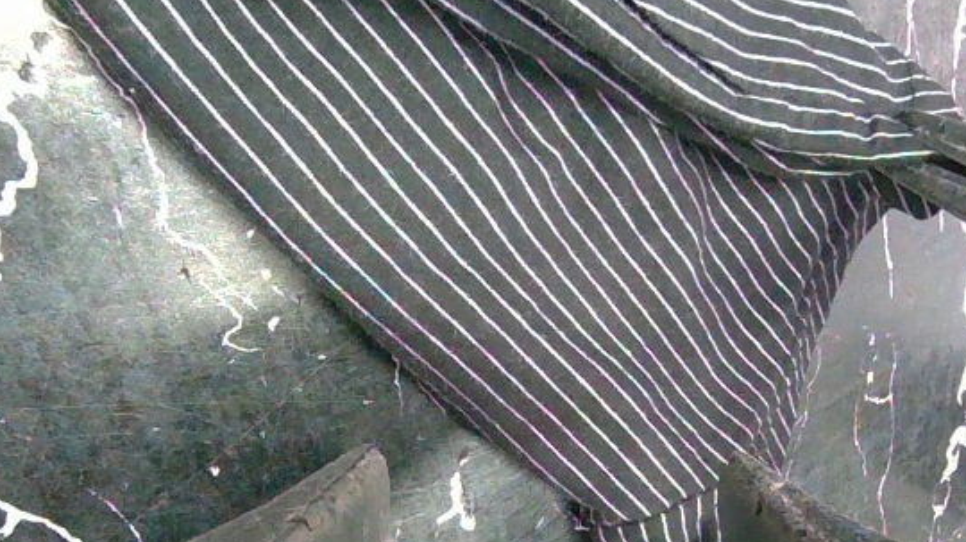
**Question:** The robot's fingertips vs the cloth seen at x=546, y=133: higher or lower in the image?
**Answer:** Lower.

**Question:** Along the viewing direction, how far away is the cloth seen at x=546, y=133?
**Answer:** Approximately 0.152 m.

